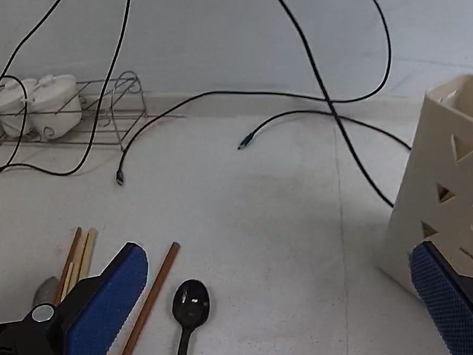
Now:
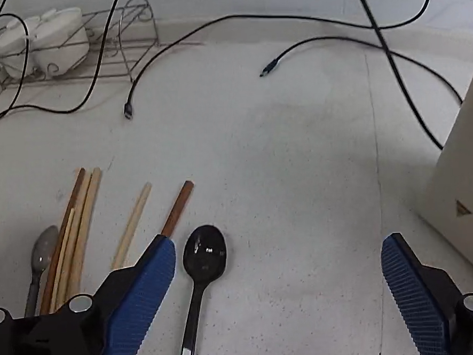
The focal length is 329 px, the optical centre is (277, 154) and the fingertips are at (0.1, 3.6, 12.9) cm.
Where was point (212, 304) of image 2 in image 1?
[198, 346]
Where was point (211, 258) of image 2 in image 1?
[196, 307]
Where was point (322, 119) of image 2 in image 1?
[293, 186]
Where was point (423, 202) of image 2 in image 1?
[380, 254]
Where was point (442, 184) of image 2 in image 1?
[395, 239]
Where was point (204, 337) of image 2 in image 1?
out of view
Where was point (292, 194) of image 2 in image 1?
[266, 253]
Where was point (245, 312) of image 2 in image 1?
[227, 352]
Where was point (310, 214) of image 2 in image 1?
[283, 270]
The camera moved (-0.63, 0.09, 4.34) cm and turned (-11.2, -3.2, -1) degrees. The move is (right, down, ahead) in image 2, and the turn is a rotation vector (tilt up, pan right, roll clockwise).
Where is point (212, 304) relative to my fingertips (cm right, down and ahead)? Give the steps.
In image 1: (198, 346)
Lens distortion: too large to triangulate
Depth by eye: about 20.5 cm
Right of the camera: about -4.5 cm
Down from the camera: about 10.3 cm
From the fingertips = (right, down, depth) - fingertips = (-4.5, 10.3, 20.5) - (0.1, 3.6, 12.9) = (-4.6, 6.7, 7.6) cm
Between the fingers? no
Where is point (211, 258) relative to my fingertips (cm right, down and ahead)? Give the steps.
In image 1: (196, 307)
Lens distortion: too large to triangulate
Depth by eye: about 21.7 cm
Right of the camera: about -4.6 cm
Down from the camera: about 7.2 cm
From the fingertips = (right, down, depth) - fingertips = (-4.6, 7.2, 21.7) - (0.1, 3.6, 12.9) = (-4.7, 3.6, 8.8) cm
Between the fingers? no
